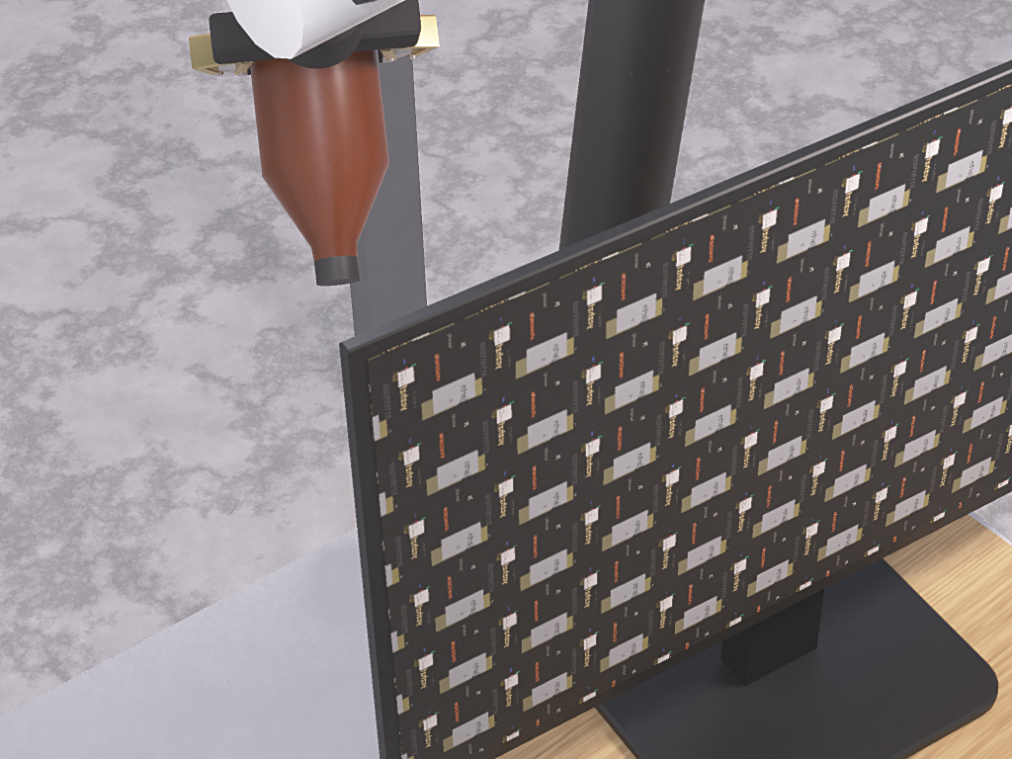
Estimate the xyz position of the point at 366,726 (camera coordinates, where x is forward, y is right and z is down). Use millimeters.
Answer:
(1319, -85, 211)

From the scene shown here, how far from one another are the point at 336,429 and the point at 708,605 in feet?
5.149

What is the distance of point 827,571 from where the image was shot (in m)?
1.273

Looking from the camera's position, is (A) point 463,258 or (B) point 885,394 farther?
(A) point 463,258

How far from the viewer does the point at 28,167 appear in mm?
3157

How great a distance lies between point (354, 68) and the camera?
146.6 centimetres

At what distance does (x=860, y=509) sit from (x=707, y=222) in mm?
297

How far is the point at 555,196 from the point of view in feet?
10.128

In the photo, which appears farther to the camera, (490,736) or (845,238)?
(490,736)

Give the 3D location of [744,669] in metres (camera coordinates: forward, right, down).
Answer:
(1.314, 0.144, 0.176)

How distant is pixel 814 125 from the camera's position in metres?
3.195

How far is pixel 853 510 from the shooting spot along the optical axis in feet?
4.093

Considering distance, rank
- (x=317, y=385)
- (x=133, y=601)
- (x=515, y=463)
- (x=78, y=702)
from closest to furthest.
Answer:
(x=515, y=463) → (x=78, y=702) → (x=133, y=601) → (x=317, y=385)

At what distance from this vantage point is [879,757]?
4.208 feet

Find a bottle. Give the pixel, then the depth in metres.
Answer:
(323, 152), 1.451 metres

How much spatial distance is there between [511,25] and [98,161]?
687 mm

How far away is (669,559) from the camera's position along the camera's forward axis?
117.4 centimetres

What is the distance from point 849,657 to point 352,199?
1.477 feet
